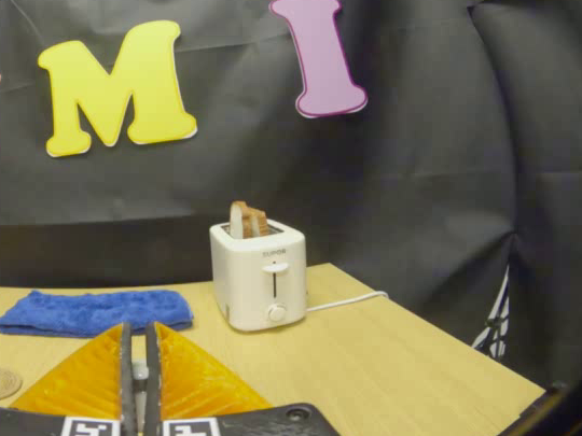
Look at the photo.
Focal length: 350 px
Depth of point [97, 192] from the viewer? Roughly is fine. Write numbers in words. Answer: Sixty-one centimetres
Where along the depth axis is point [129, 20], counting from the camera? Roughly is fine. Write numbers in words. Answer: Sixty centimetres
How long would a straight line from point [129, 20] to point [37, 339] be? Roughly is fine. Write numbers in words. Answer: Seventy-seven centimetres
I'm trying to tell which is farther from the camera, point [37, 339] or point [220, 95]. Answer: Point [220, 95]
